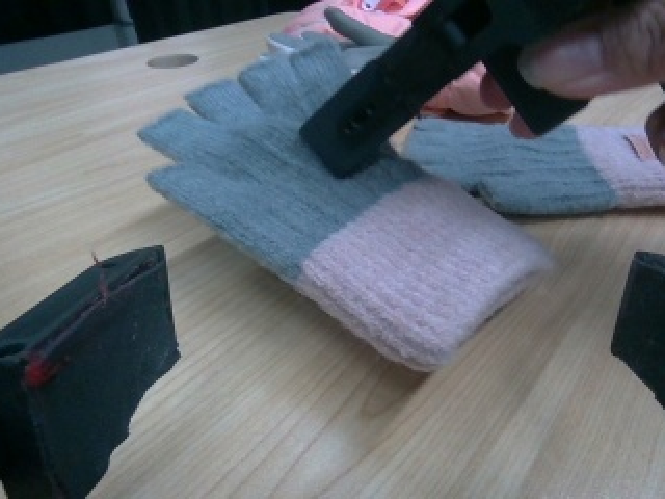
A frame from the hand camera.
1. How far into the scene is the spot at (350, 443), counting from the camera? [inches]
It's 5.3 inches away.
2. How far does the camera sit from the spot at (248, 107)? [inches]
It's roughly 7.9 inches from the lens.
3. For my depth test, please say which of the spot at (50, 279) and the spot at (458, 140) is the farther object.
The spot at (458, 140) is deeper.
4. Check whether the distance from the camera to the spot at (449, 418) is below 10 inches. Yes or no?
yes
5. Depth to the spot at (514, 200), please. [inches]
Maybe 8.7 inches.
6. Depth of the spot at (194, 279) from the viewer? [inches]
About 7.7 inches from the camera.
